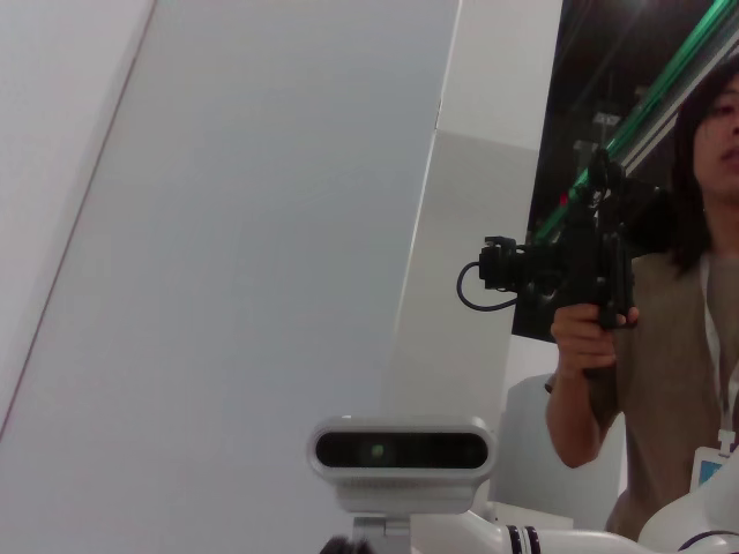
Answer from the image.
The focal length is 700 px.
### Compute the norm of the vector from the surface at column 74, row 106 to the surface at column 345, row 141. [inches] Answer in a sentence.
As the crow flies, the surface at column 74, row 106 to the surface at column 345, row 141 is 12.6in.

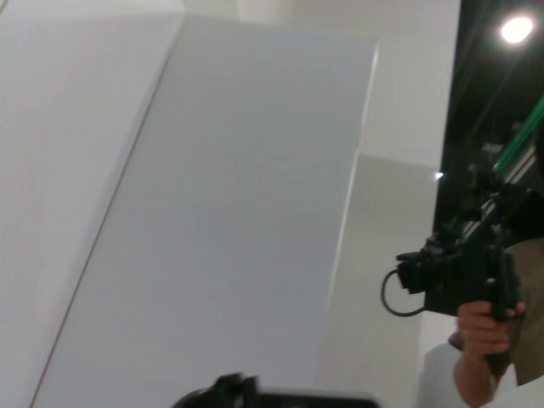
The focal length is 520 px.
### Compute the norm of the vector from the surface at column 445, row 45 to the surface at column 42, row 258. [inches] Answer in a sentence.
As the crow flies, the surface at column 445, row 45 to the surface at column 42, row 258 is 82.1in.

